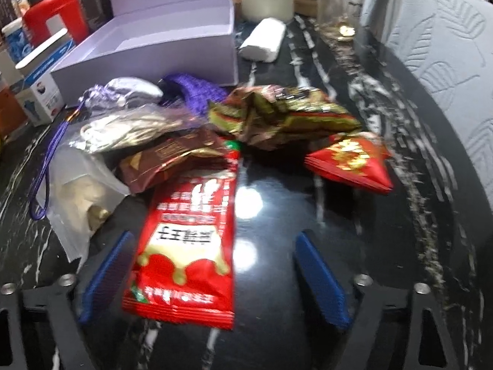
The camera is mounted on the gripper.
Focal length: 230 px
(1) what length is the brown wrapper @ [151, 166]
Solution: Estimated 6.8 cm.
(2) Is it the small red packet @ [352, 161] or the brown wrapper @ [151, 166] that's closer to the camera?
Solution: the small red packet
(3) Need depth of the long red snack packet @ [183, 277] from the camera.
Solution: About 11.1 cm.
